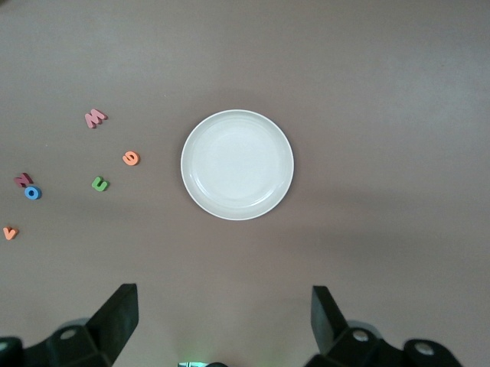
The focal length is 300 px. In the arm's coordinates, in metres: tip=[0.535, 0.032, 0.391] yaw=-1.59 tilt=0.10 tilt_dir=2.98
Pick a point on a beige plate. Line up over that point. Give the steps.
Beige plate: pixel (237, 165)
Where the gripper would land: (242, 171)
Error right in the image ≈ -0.007 m
Error up in the image ≈ 0.012 m
Image right, in the arm's axes = (cos(yaw), sin(yaw)) = (cos(-1.59), sin(-1.59)) = (-0.019, -1.000)
Image up, in the arm's axes = (-sin(yaw), cos(yaw)) = (1.000, -0.019)
Move = error right × image right + error up × image up = -0.007 × (-0.019, -1.000) + 0.012 × (1.000, -0.019) = (0.012, 0.007) m
New position = tip + move = (0.535, 0.032) + (0.012, 0.007) = (0.547, 0.039) m
Distance to move = √(0.012² + 0.007²) = 0.014 m
Lined up to begin with (within 0.02 m)? 0.014 < 0.02, so yes
